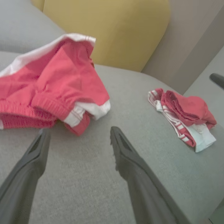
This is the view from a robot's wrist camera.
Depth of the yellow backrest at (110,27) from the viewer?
About 63.6 centimetres
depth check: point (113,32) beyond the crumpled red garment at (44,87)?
Yep
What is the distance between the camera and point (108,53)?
About 68.2 centimetres
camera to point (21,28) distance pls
About 50.6 centimetres
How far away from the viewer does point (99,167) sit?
About 20.2 centimetres
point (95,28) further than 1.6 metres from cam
Nope
